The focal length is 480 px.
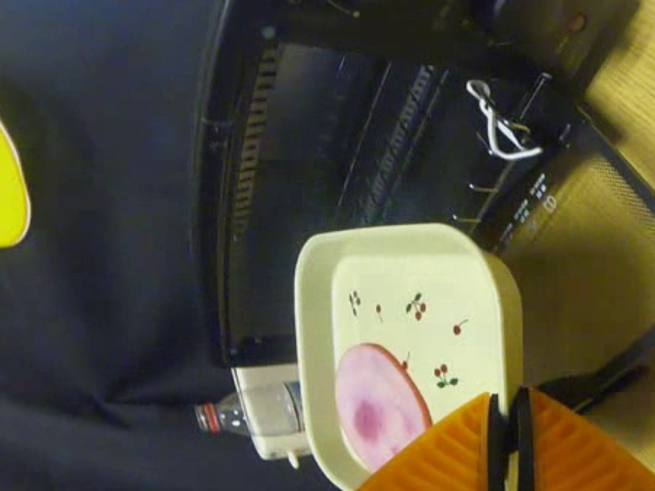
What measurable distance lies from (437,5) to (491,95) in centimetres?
6.1

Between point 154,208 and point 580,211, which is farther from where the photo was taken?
point 154,208

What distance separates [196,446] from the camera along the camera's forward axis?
1.034 meters

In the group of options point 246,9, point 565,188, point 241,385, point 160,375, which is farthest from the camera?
point 160,375

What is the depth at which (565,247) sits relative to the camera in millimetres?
186

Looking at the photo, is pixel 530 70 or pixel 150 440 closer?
pixel 530 70

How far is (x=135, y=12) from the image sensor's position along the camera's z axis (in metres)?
0.476

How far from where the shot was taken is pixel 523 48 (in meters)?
0.173

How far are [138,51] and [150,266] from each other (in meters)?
0.368

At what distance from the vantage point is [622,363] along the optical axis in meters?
0.155

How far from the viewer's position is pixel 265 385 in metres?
0.444

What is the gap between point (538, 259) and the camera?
206mm

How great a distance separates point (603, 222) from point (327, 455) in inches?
7.94

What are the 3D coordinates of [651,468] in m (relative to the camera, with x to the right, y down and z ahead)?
(0.155, 0.145, 0.179)

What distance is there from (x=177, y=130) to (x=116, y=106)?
0.320ft

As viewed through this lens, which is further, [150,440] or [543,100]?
[150,440]

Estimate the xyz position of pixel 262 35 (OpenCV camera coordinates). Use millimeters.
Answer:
(-31, -86, 159)

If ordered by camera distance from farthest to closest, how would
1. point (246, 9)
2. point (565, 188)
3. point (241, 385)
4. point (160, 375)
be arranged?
point (160, 375) → point (241, 385) → point (565, 188) → point (246, 9)

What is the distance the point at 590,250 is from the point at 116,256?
701 millimetres

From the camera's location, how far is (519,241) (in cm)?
21.8

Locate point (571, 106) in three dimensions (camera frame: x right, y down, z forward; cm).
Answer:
(10.3, -6.9, 17.3)

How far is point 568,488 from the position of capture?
8.1 cm

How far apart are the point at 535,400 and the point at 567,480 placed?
0.042 m
